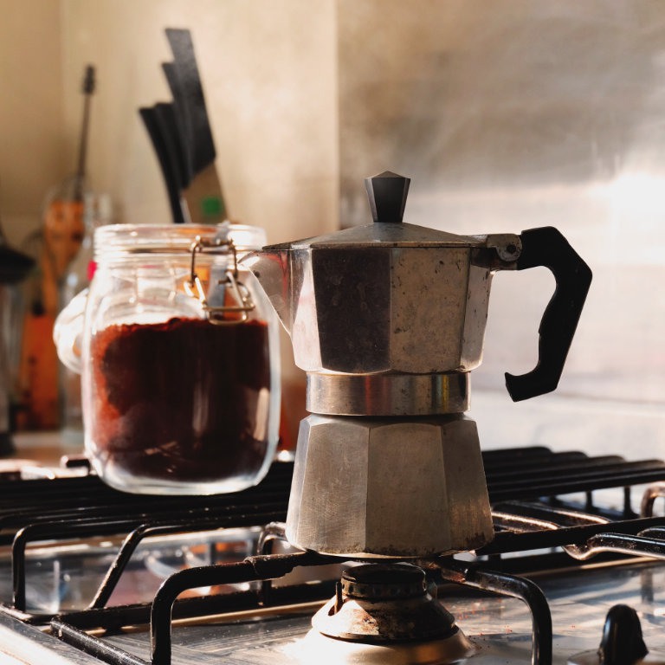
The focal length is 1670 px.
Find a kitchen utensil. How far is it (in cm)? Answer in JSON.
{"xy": [402, 372], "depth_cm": 67.7}
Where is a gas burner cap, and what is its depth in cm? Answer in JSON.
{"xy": [384, 607], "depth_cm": 66.8}
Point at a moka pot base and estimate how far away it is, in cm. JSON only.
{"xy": [389, 487], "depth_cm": 68.2}
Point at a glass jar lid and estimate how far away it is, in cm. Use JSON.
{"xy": [172, 239], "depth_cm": 93.0}
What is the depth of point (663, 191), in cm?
96.5
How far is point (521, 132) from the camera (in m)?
1.06
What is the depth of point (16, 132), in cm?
173.7
